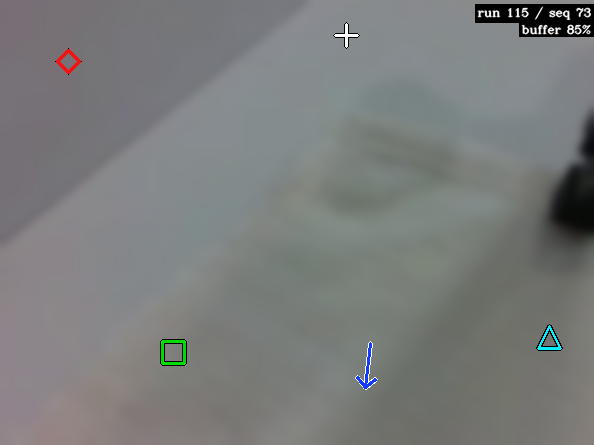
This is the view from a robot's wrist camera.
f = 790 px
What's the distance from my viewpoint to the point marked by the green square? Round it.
30 cm

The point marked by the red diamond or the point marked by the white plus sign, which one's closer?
the point marked by the red diamond

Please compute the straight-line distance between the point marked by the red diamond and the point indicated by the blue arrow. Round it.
20 cm

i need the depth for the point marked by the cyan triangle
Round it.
27 cm

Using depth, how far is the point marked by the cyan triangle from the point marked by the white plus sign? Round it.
23 cm

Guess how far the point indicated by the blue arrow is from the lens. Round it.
27 cm

